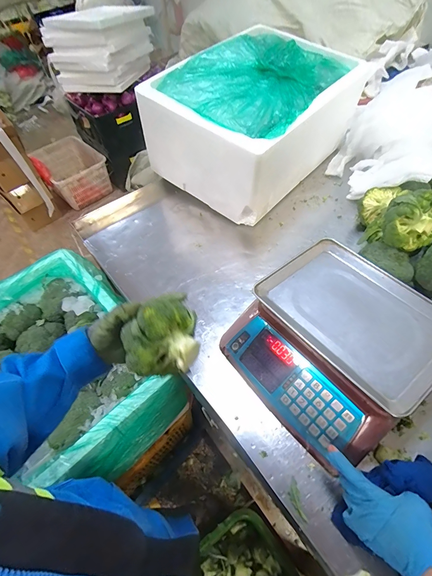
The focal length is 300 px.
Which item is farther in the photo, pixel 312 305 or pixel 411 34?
pixel 411 34

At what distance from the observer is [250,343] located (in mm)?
601

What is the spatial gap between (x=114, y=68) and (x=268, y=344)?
1900mm

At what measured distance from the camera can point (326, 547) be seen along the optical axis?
1.447ft

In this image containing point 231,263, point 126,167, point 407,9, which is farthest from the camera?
point 126,167

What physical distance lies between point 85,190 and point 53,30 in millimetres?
863

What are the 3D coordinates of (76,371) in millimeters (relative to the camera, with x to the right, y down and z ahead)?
(-193, 115, 415)

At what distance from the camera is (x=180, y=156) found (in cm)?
81.1

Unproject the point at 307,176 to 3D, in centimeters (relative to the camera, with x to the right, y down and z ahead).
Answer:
(29.6, -35.9, 96.6)

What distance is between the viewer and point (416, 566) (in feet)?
1.187

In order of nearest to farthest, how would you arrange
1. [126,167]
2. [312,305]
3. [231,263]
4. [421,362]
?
[421,362] → [312,305] → [231,263] → [126,167]

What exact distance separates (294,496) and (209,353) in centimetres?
29.2

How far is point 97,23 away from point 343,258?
1.645 meters

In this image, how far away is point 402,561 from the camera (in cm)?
37.1

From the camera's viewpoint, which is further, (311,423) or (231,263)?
(231,263)

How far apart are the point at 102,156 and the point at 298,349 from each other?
215.2cm

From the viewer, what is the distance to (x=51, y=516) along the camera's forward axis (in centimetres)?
19.6

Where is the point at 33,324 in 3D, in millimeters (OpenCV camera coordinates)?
(-480, 97, 788)

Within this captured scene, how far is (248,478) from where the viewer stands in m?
1.089

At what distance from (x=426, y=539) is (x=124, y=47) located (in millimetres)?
2260

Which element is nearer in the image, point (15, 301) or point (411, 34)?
point (15, 301)

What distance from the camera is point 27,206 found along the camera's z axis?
2.090m

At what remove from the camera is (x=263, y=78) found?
77.6 cm
